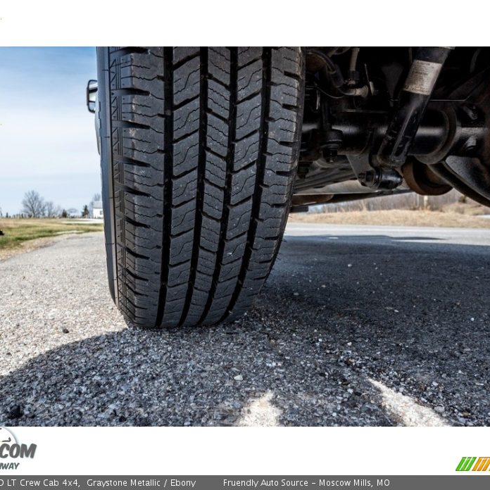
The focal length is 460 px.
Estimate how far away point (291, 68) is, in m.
0.581
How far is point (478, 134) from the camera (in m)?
0.796
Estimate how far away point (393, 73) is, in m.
0.739
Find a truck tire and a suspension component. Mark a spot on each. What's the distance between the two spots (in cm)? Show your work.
Truck tire: pixel (196, 176), depth ≈ 60.2 cm
Suspension component: pixel (412, 105), depth ≈ 67.5 cm
Gap in the image plane ≈ 33.8 cm
Depth gap = 67.5 - 60.2 = 7.3 cm
Total distance = √(gap in the image plane² + depth gap²) = √(33.8² + 7.3²) = 34.6 cm
